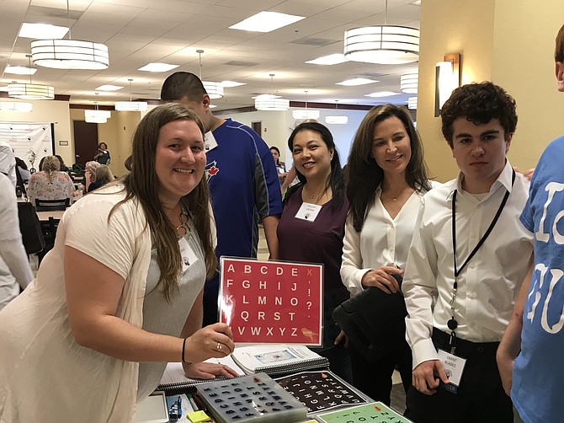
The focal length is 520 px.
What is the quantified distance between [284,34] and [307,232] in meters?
6.45

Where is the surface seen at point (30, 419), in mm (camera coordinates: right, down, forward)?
(-673, 555, 1392)

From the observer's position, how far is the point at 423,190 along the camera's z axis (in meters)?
2.25

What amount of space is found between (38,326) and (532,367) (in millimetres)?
1238

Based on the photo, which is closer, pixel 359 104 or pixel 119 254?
pixel 119 254

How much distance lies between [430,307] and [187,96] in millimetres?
1585

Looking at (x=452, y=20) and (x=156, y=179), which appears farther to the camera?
(x=452, y=20)

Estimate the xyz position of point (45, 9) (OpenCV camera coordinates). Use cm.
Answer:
(-313, -266, 686)

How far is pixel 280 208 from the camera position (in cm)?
280

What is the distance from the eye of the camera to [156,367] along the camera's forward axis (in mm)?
1547

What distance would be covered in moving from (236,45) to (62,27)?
2.86 m

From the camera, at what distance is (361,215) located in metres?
2.28

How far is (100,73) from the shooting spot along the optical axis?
41.1 ft

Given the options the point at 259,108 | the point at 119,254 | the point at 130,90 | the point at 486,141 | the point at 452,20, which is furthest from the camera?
the point at 130,90

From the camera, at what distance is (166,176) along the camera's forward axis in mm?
1432

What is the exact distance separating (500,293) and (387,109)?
98 cm

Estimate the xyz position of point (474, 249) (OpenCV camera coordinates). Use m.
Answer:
(0.60, 0.12, 1.63)

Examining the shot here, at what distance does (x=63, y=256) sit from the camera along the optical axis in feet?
4.45

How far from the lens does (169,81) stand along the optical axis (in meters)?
2.70

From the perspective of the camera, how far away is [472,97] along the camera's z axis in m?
1.62

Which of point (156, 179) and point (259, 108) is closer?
point (156, 179)

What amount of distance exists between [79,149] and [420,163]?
905 inches

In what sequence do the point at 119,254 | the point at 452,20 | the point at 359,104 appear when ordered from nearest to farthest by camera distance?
the point at 119,254
the point at 452,20
the point at 359,104
